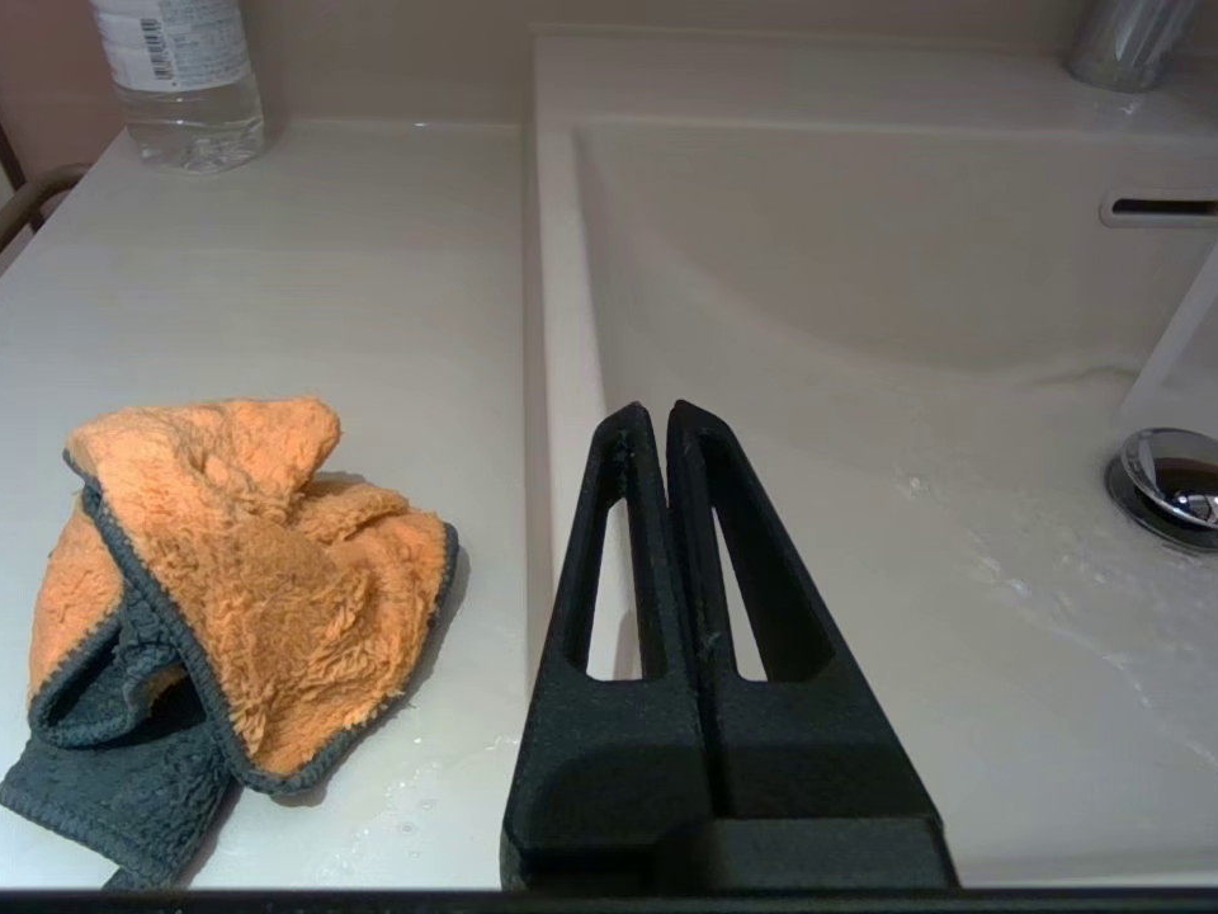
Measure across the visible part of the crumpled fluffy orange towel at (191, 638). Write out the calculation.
Real size ≈ 8.7 cm
Edges: (35, 607), (411, 682)
Size in pixels = √((411 - 35)² + (682 - 607)²) = 383 px
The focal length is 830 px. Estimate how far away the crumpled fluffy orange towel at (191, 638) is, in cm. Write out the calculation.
Depth = focal length × real size / size in pixels = 830 × 8.7 / 383 = 18.9 cm
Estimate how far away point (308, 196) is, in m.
0.419
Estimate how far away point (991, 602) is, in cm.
27.5
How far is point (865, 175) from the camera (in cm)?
33.8
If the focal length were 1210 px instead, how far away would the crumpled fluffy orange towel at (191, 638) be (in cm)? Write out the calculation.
Depth = focal length × real size / size in pixels = 1210 × 8.7 / 383 = 27.5 cm
